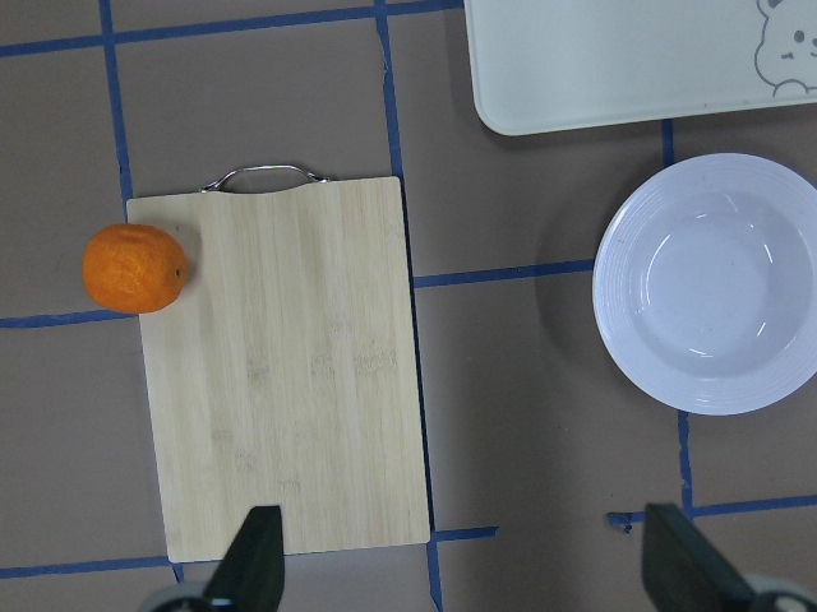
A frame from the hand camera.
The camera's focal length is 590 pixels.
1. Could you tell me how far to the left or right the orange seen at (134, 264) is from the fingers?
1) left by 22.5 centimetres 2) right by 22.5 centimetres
1) left by 22.5 centimetres
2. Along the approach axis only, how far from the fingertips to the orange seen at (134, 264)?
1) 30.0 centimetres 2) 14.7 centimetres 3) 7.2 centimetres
1) 30.0 centimetres
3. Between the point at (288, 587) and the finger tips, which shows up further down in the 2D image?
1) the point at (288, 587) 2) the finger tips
1) the point at (288, 587)
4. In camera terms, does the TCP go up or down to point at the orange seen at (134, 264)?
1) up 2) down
1) up
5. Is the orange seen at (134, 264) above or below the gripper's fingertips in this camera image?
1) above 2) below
1) above
